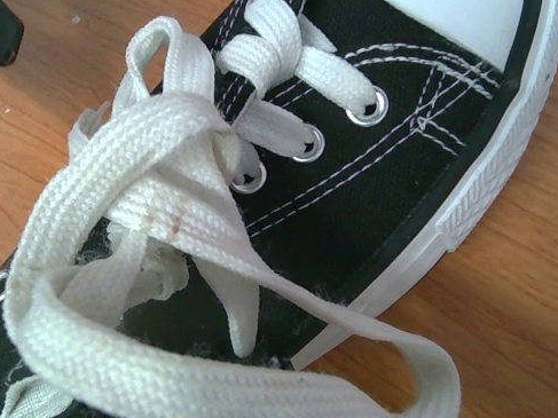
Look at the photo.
<question>Looking at this photo, is pixel (x=457, y=225) or pixel (x=21, y=83) farther from where the picture was taken?</question>
<answer>pixel (x=21, y=83)</answer>
<question>Looking at this photo, is pixel (x=37, y=75) or pixel (x=282, y=249) farther from where the picture was taken?</question>
<answer>pixel (x=37, y=75)</answer>
<question>How far away from the viewer does pixel (x=507, y=349) sit in cm? A rough figure will do. Just the number.</question>
<answer>11</answer>
<question>Camera-to-pixel (x=473, y=289) range in cm? A rough figure will do. Just the number.</question>
<answer>12</answer>
<question>How much distance separates the camera from pixel (x=469, y=271) in cm? A rough figure will do. Just the number.</question>
<answer>12</answer>
<question>How much is the distance from pixel (x=21, y=83) to pixel (x=469, y=271) in cm? A rough figure will do. Just the number.</question>
<answer>19</answer>
